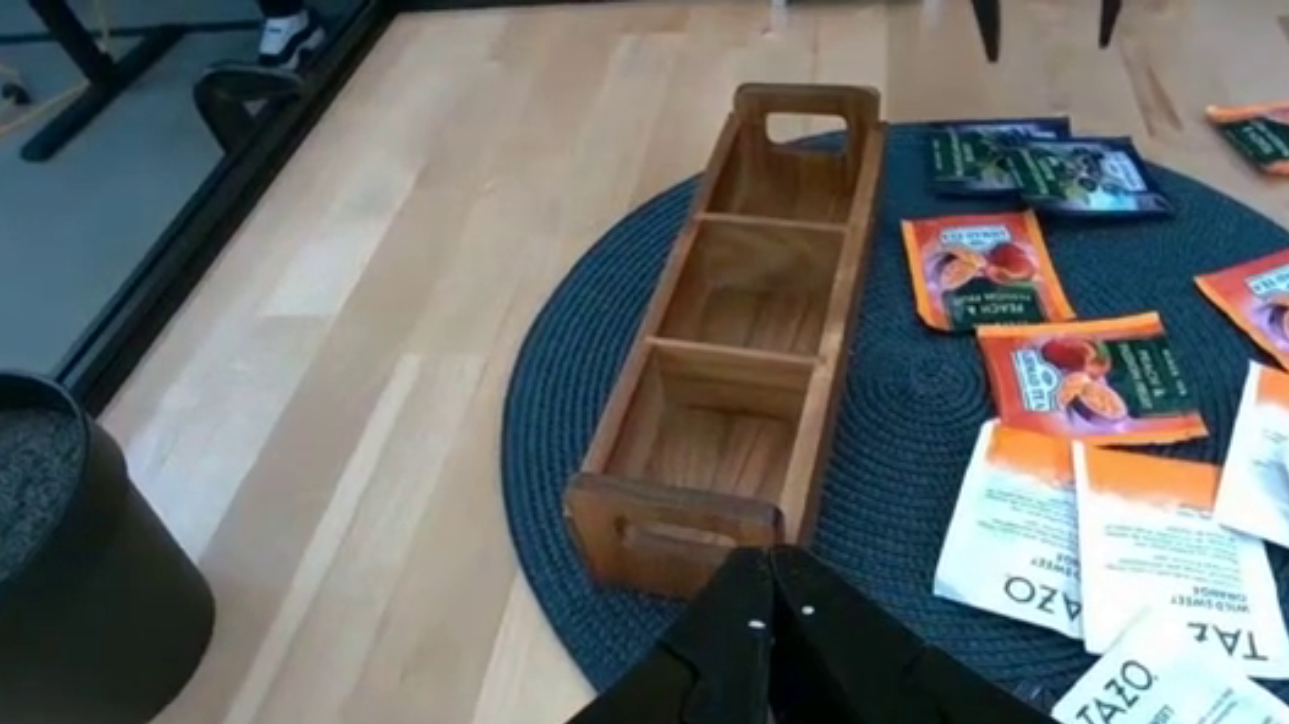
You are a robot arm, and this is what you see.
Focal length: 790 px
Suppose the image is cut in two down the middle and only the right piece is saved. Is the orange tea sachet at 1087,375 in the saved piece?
yes
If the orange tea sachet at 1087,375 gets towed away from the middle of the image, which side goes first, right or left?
right
